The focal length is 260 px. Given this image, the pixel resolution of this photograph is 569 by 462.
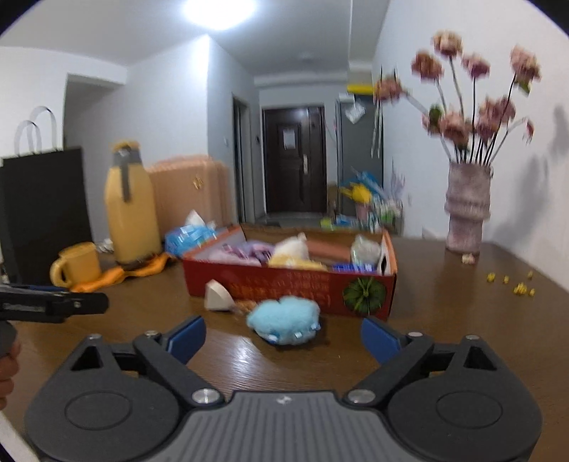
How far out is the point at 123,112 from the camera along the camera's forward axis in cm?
270.5

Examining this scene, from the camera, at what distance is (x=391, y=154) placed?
2398mm

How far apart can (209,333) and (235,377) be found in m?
0.095

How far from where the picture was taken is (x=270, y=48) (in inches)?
111.45

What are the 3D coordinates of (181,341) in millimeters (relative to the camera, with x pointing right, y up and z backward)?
(-45, -36, -104)

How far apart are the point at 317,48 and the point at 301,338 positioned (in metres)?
3.959

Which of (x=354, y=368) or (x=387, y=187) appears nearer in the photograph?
(x=354, y=368)

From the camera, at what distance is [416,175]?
5.431ft

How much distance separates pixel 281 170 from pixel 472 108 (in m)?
4.298

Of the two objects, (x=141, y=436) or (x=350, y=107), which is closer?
(x=141, y=436)

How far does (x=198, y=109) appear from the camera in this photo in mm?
2579

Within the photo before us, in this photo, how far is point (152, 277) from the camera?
1.700 ft

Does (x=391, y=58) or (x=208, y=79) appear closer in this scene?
(x=391, y=58)

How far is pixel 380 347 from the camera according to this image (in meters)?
0.110

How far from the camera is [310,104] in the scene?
14.077ft

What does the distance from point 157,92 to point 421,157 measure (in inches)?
120.61

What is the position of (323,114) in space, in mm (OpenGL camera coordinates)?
(688, 2611, -4325)

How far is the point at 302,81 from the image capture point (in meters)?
3.970

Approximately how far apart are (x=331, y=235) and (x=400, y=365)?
49.2 cm

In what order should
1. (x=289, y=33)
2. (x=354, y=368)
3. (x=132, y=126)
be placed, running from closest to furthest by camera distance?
(x=354, y=368) → (x=289, y=33) → (x=132, y=126)

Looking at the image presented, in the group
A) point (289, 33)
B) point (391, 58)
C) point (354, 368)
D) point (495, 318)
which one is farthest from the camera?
point (289, 33)

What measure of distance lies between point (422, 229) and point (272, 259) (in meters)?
1.464

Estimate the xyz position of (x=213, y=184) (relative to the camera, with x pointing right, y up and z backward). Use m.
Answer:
(-0.197, 0.197, -0.685)
